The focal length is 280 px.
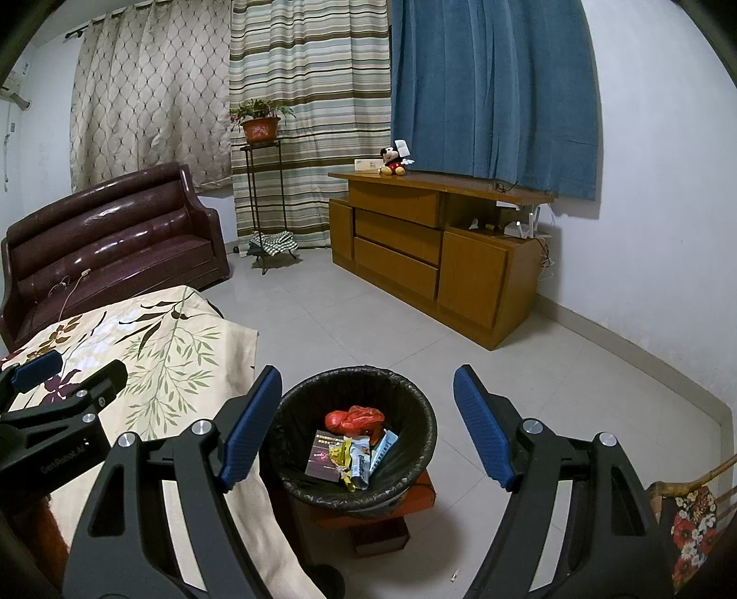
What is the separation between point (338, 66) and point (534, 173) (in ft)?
5.379

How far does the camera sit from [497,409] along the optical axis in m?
0.083

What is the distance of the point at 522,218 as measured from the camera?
4.159 ft

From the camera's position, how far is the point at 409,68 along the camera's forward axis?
1493mm

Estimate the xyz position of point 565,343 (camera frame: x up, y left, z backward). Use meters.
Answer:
(-0.239, -1.040, -1.222)

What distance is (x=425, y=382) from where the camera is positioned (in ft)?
3.556

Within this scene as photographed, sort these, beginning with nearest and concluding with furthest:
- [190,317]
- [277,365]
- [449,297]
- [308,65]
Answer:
1. [190,317]
2. [277,365]
3. [449,297]
4. [308,65]

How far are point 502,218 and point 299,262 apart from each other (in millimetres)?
1537

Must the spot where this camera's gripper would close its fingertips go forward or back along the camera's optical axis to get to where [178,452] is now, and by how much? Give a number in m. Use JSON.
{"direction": "back", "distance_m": 0.072}

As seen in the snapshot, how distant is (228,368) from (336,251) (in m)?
1.755

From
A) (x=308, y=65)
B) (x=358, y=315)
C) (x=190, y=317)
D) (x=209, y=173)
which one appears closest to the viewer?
(x=190, y=317)

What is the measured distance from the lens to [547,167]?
3.724 ft

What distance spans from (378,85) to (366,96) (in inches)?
5.13

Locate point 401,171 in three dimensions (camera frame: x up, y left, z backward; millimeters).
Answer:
(679, -178, -1424)

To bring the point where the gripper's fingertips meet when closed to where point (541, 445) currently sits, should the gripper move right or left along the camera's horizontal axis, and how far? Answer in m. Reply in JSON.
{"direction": "right", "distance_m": 0.049}

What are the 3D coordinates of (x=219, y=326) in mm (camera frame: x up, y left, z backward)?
(-44, 225, -388)

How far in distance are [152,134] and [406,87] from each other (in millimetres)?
2068

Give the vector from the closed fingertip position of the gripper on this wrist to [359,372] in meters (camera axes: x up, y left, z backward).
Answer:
(-0.089, 0.015, -0.334)

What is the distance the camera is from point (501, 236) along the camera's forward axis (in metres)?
1.079

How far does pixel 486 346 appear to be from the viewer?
123.3 centimetres

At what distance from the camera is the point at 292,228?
2259 millimetres

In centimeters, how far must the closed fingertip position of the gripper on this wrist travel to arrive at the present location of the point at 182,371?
29.6

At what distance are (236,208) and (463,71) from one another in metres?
2.096

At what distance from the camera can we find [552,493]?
46 mm

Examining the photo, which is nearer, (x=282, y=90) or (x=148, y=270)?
(x=148, y=270)

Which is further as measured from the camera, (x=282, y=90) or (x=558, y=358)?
(x=282, y=90)

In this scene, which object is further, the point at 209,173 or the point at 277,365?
the point at 209,173
